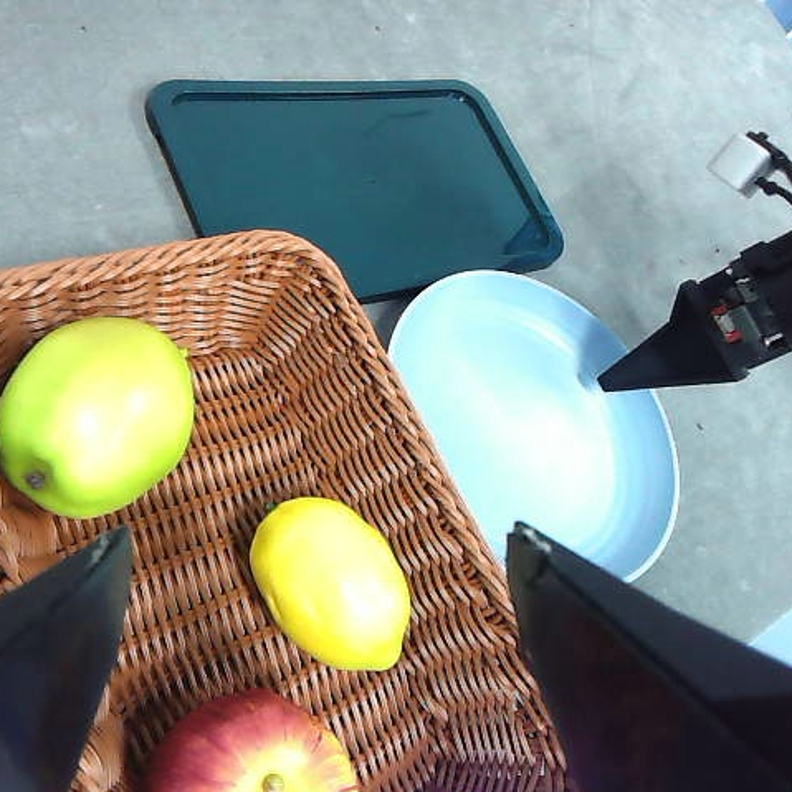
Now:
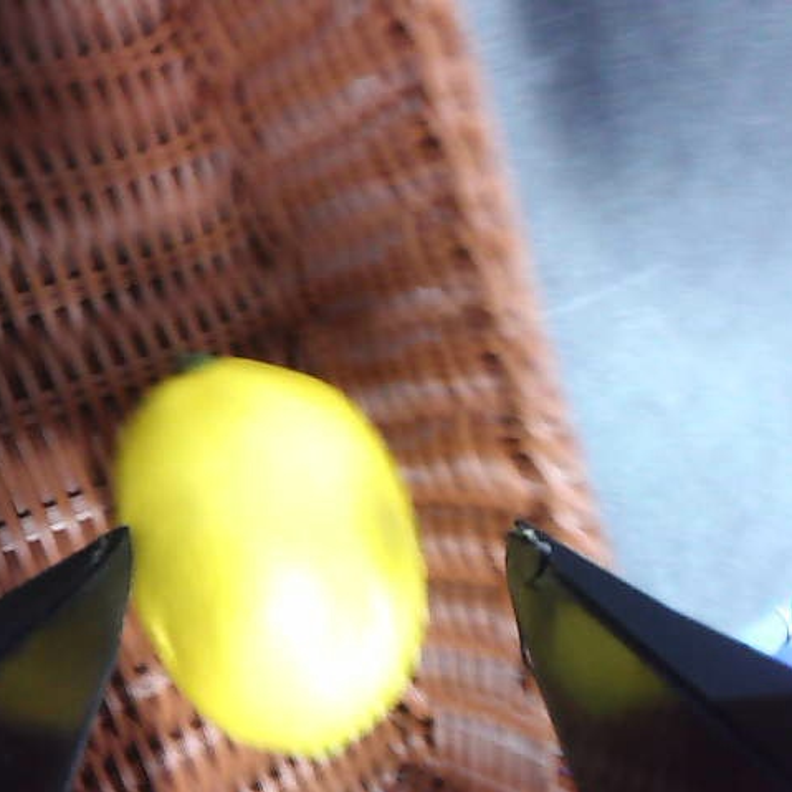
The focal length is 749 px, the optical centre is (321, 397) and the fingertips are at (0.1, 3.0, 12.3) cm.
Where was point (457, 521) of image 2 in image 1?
[434, 579]
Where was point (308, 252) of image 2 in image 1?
[338, 461]
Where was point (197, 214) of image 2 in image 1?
[287, 453]
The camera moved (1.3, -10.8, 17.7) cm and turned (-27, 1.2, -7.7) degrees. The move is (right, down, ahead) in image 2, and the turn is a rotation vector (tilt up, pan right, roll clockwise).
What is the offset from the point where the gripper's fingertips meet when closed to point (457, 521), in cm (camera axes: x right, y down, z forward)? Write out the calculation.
Same point in image 1: (434, 579)
Lens distortion: small
With the camera's turn undone = (434, 579) rotated by (27, -1.2, 7.7) degrees = (416, 233)
Shift in y = 233 - 521 = -288 px
Pixels from centre = 233 - 397 = -164 px
Depth = (focal length * move down - pixels from centre * move ahead) / shift = (749 * (-10.8) - (-164) * 17.7) / (-288) = (-8089.2 - (-2902.8)) / (-288) = -5186.4 / (-288) = 18.0 cm
Right of the camera = (x - centre x) * depth / focal length = (457 - 321) * 18.0 / 749 = 3.3 cm
Down from the camera = (y - centre y) * depth / focal length = (521 - 397) * 18.0 / 749 = 3.0 cm
From the fingertips = (right, down, depth) - fingertips = (3.3, 3.0, 18.0) - (0.1, 3.0, 12.3) = (3.2, 0.0, 5.7) cm
If I closed now, would that point be between the fingertips? no
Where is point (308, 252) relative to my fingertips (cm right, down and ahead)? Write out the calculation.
Same point in image 1: (338, 461)
Lens distortion: small
With the camera's turn undone = (338, 461) rotated by (27, -1.2, 7.7) degrees = (339, 95)
Shift in y = 95 - 252 = -157 px
Pixels from centre = 95 - 397 = -302 px
Depth = (focal length * move down - pixels from centre * move ahead) / shift = (749 * (-10.8) - (-302) * 17.7) / (-157) = (-8089.2 - (-5345.4)) / (-157) = -2743.8 / (-157) = 17.5 cm
Right of the camera = (x - centre x) * depth / focal length = (308 - 321) * 17.5 / 749 = -0.3 cm
Down from the camera = (y - centre y) * depth / focal length = (252 - 397) * 17.5 / 749 = -3.4 cm
From the fingertips = (right, down, depth) - fingertips = (-0.3, -3.4, 17.5) - (0.1, 3.0, 12.3) = (-0.4, -6.4, 5.2) cm
If I closed now, would that point be between the fingertips? no
